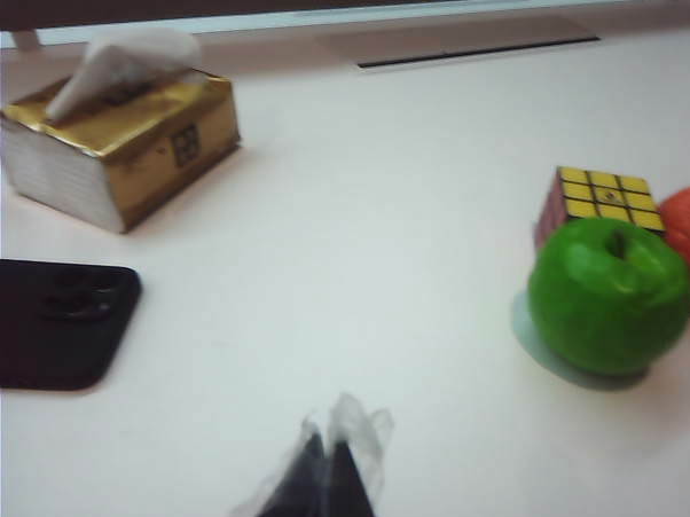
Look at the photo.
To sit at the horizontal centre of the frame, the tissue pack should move right.
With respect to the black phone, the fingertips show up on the right side of the frame.
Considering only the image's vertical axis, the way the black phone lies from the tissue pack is down.
